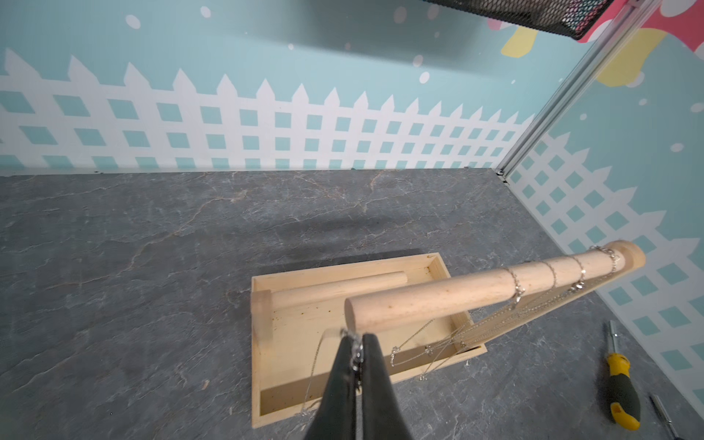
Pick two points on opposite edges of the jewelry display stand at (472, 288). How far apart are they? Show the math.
Actual size ≈ 36.4 cm
Edge pixels: (252, 353), (629, 242)
Apparent size = √((629 − 252)² + (353 − 242)²) = 393 px
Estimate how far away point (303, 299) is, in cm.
21.5
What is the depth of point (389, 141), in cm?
58.0
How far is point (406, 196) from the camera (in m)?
0.560
